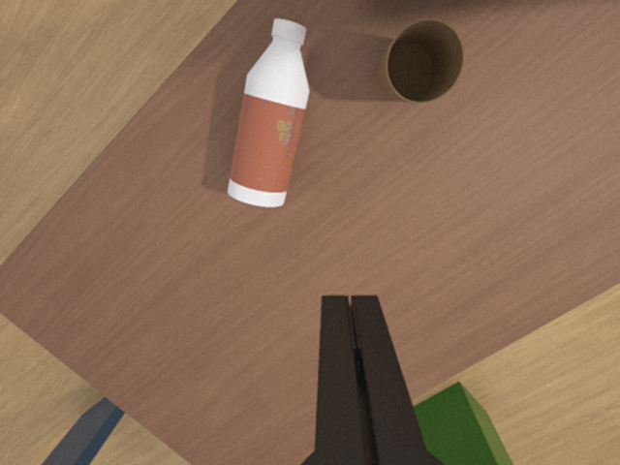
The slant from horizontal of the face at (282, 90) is 17°.
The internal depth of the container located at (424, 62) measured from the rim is 7.7 cm.
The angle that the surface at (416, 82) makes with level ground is 0°.
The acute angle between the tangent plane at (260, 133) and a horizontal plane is 6°.
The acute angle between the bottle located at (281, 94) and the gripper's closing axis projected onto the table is 75°.
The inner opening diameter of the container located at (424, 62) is 5.9 cm.
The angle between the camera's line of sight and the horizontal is 70°.
